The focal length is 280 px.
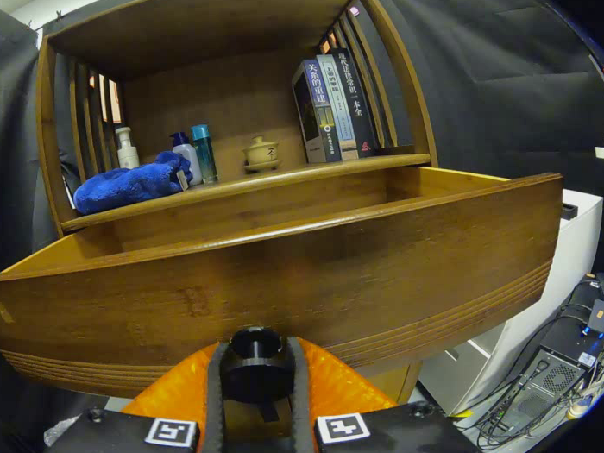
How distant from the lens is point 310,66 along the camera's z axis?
0.49 m

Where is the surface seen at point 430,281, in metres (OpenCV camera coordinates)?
(0.086, 0.040, 0.169)

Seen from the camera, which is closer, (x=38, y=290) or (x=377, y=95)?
(x=38, y=290)

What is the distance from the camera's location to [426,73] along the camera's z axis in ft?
3.35

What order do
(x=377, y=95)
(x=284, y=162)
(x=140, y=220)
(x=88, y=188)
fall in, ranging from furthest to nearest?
(x=284, y=162) → (x=377, y=95) → (x=140, y=220) → (x=88, y=188)

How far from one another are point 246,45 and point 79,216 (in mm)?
611

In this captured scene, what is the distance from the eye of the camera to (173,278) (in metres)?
0.14

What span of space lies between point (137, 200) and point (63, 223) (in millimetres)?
130

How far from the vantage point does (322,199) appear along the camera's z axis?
473 millimetres

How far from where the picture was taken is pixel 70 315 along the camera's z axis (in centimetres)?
13.0

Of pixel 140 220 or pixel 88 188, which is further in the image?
pixel 140 220

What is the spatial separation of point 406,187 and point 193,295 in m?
0.38

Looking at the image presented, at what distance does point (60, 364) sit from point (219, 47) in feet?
2.55

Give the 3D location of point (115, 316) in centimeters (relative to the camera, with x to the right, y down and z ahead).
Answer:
(-11.1, 6.3, 13.6)

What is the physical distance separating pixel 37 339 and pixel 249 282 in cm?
18.9

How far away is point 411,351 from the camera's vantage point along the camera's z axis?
0.18 metres

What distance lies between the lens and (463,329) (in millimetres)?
185

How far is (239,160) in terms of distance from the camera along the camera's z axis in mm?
706

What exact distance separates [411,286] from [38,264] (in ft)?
1.27

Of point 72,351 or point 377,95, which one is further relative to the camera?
point 377,95

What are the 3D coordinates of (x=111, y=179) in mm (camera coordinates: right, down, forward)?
(-298, -89, 369)

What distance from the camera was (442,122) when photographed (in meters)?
1.08

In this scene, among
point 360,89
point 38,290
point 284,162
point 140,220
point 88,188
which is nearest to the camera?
point 38,290
